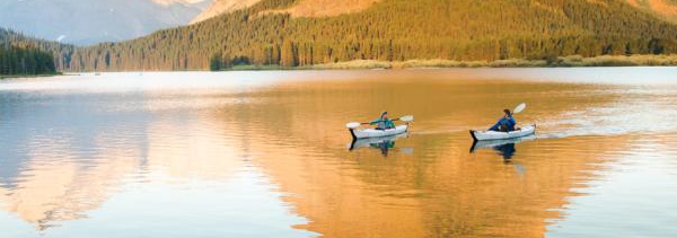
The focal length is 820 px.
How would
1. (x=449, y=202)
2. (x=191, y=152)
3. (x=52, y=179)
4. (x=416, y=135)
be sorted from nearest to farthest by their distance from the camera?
(x=449, y=202), (x=52, y=179), (x=191, y=152), (x=416, y=135)

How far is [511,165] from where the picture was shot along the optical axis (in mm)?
50060

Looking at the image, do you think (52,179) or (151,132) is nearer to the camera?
(52,179)

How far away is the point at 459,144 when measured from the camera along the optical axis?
6135 centimetres

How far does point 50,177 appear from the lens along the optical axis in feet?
149

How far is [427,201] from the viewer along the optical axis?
37.5 metres

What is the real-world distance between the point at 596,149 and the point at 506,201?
75.1ft

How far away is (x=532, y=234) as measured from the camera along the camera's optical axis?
30.1m

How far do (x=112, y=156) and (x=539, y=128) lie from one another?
37.9 meters

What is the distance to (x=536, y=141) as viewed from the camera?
207 ft

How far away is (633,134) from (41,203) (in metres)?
48.0

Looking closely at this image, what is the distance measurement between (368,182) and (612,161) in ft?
55.3

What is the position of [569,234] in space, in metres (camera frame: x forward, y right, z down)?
(30.21, 8.27, 4.14)

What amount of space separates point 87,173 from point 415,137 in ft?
94.8

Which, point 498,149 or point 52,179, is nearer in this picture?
point 52,179

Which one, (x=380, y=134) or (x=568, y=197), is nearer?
(x=568, y=197)

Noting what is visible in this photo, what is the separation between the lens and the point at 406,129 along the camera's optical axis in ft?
225

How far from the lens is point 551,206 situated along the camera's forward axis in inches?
1416

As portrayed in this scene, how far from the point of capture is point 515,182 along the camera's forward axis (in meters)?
43.2

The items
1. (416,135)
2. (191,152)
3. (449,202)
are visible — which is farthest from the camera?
(416,135)

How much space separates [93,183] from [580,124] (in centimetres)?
4831

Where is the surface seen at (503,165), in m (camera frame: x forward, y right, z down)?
(50.05, 9.88, 2.77)

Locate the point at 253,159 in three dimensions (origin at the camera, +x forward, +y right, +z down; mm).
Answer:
(53439, -5598, 2668)
